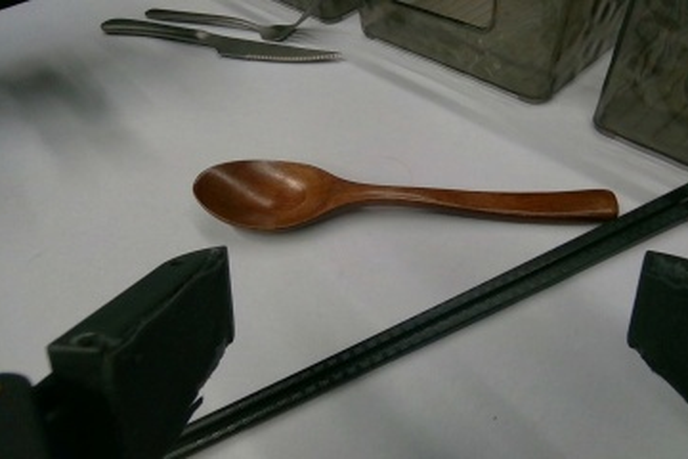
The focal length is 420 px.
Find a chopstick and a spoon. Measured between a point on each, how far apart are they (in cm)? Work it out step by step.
Chopstick: pixel (667, 211), depth ≈ 16.5 cm
Spoon: pixel (262, 196), depth ≈ 18.5 cm
Difference across the image ≈ 16.8 cm
Depth difference = 18.5 - 16.5 = 2.0 cm
Total distance = sqrt(difference across the image^2 + depth difference^2) = sqrt(16.8^2 + 2.0^2) = 16.9 cm
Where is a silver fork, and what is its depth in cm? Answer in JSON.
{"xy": [274, 33], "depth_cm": 31.2}
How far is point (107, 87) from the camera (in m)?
0.296
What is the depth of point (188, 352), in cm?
7.3
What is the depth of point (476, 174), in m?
0.194
